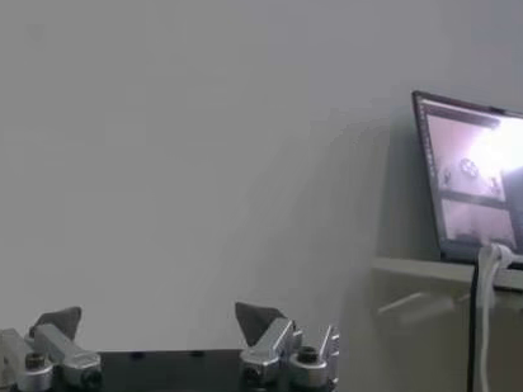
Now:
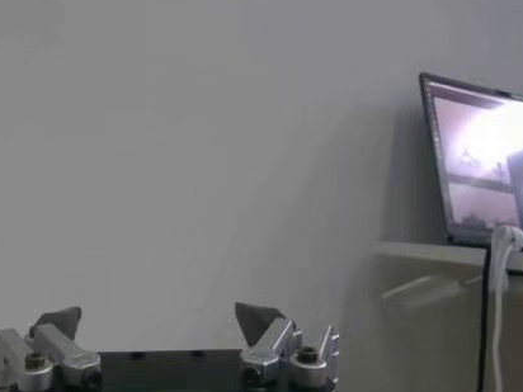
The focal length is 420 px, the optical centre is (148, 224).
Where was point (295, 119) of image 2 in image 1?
[289, 137]
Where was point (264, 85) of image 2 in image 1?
[259, 104]
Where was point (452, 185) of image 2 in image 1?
[445, 202]
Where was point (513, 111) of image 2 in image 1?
[508, 128]
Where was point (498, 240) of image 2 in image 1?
[485, 258]
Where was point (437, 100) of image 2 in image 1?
[430, 118]
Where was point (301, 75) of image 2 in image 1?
[295, 94]
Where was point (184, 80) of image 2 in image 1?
[180, 100]
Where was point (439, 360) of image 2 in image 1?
[437, 376]
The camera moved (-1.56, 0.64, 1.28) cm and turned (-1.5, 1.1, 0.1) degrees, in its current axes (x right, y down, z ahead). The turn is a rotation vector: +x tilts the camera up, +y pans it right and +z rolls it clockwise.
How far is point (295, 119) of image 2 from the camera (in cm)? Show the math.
In image 1: (289, 137)
Lens distortion: small
With the camera's turn undone = (289, 137) rotated by (1.5, -1.1, -0.1) degrees = (281, 126)
Parallax in x = 281 - 295 = -14 px
Pixels from centre = 281 - 148 = 133 px
Depth = (focal length * move right - pixels from centre * move ahead) / parallax = (420 * (-1.56) - 133 * 1.28) / (-14) = (-655.2 - 170.24) / (-14) = -825.44 / (-14) = 59.0 cm
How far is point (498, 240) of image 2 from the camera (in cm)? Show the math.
In image 1: (485, 258)
Lens distortion: small
With the camera's turn undone = (485, 258) rotated by (1.5, -1.1, -0.1) degrees = (471, 246)
Parallax in x = 471 - 498 = -27 px
Pixels from centre = 471 - 148 = 323 px
Depth = (focal length * move right - pixels from centre * move ahead) / parallax = (420 * (-1.56) - 323 * 1.28) / (-27) = (-655.2 - 413.44) / (-27) = -1068.64 / (-27) = 39.6 cm
